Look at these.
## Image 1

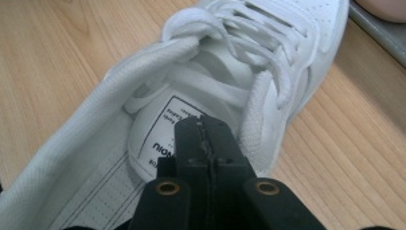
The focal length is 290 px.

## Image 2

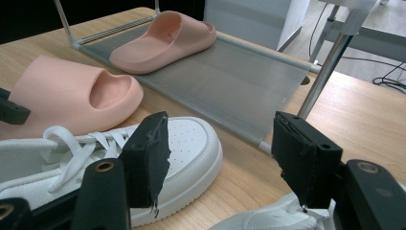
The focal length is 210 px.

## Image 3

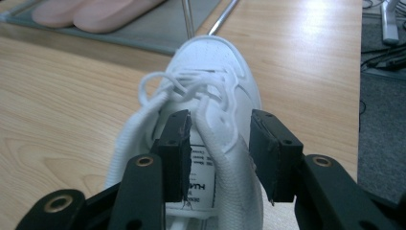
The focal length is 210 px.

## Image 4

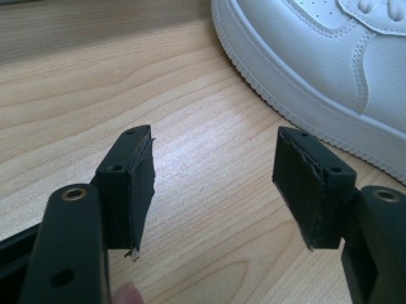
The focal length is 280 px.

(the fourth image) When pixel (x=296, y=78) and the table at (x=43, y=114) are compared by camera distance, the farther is pixel (x=296, y=78).
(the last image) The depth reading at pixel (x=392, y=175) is 19.6 centimeters.
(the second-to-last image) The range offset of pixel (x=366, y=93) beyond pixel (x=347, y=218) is 96.2 centimeters.
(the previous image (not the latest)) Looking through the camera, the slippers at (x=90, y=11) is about 36.1 centimeters away.
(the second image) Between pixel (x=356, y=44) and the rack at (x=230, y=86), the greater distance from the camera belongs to pixel (x=356, y=44).
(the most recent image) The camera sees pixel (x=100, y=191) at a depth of 7.5 centimeters.
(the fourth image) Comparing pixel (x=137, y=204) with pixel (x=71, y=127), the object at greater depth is pixel (x=71, y=127).
